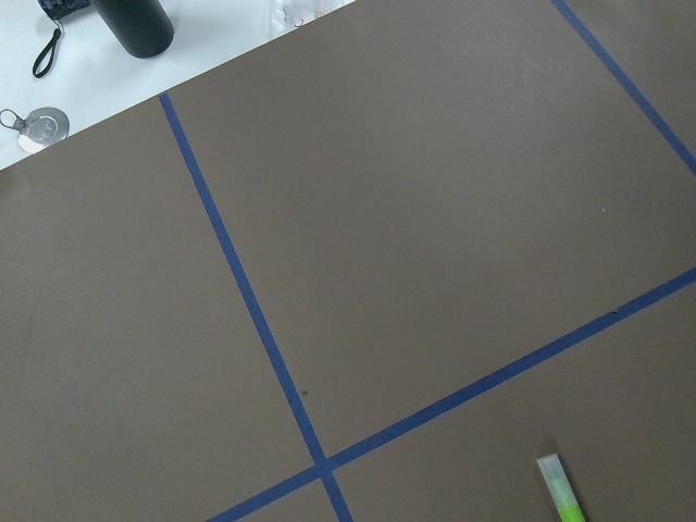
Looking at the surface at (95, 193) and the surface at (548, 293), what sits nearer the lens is the surface at (548, 293).
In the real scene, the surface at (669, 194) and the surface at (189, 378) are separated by 45 centimeters, point to point.
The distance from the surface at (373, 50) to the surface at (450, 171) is 16 centimeters.
